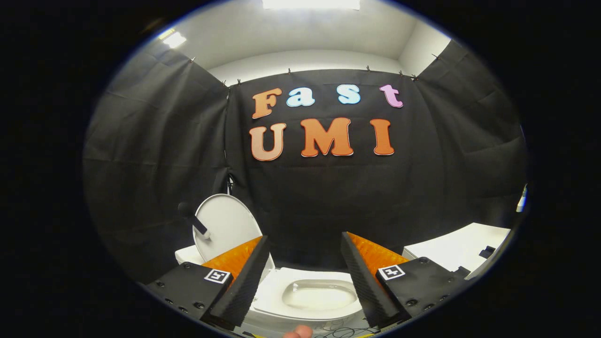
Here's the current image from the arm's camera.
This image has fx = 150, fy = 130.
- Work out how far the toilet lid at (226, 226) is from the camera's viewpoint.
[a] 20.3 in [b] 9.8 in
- [a]
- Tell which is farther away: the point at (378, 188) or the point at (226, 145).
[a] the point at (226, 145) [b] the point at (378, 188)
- [a]
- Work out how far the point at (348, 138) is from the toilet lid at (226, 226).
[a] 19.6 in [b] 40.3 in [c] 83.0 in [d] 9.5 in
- [b]
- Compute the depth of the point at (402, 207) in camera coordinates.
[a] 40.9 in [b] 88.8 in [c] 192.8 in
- [a]
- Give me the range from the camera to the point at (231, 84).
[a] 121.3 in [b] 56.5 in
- [b]
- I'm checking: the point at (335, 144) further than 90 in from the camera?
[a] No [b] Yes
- [a]
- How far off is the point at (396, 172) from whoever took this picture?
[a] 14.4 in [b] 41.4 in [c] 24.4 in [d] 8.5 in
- [b]
